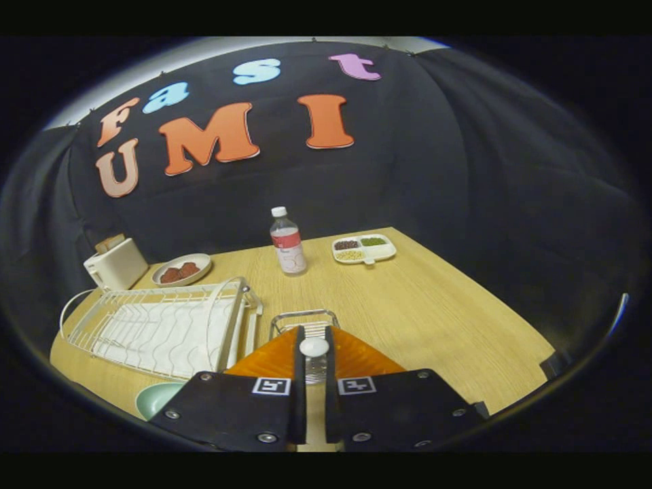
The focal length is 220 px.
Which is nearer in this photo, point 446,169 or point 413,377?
point 413,377

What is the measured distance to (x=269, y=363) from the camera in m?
0.09

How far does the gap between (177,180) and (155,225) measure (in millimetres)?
228

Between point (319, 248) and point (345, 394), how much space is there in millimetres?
615

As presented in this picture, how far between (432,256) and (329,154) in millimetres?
472

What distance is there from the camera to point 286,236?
1.557 ft

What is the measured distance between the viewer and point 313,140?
0.63 m

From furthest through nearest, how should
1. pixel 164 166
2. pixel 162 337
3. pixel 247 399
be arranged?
pixel 164 166 → pixel 162 337 → pixel 247 399

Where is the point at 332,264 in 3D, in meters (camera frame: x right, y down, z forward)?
(0.017, 0.059, 0.566)

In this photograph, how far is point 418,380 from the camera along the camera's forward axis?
0.06m

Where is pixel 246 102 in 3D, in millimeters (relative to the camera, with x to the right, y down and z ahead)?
(-241, -529, 524)

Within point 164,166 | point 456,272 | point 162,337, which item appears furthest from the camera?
point 164,166

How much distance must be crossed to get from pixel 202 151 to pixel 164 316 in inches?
23.07

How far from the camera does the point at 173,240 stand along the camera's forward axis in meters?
0.69

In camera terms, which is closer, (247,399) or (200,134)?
(247,399)

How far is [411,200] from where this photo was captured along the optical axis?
737 mm

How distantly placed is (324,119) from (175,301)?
0.75m

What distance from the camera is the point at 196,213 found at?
66.3 cm

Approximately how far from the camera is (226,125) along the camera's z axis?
55.1 centimetres

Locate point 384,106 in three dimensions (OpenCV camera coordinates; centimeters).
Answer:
(21.6, -54.7, 58.8)

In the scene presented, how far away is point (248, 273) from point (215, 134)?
52.5 cm

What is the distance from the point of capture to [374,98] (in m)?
0.57

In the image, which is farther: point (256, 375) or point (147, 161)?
point (147, 161)
